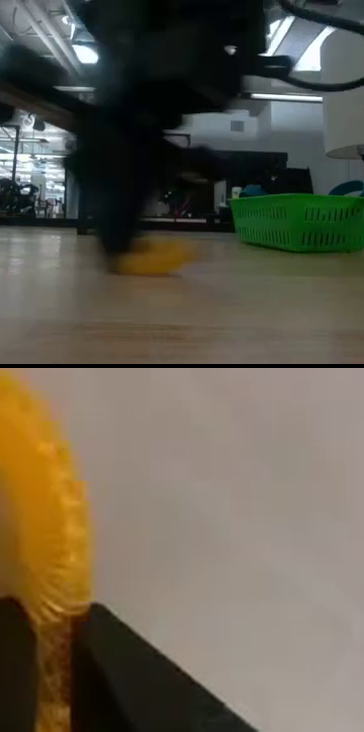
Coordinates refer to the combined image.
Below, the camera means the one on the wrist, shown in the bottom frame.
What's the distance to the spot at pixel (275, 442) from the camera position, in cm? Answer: Around 14.0 centimeters.
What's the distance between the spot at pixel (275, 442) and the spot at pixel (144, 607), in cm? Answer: Around 3.5 centimeters.
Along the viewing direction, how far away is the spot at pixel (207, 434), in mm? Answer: Around 135 millimeters.
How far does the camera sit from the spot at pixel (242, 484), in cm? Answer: Around 13.8 centimeters.
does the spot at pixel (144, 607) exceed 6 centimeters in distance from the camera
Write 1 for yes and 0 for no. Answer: 1
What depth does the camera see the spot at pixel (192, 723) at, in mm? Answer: Around 76 millimeters.
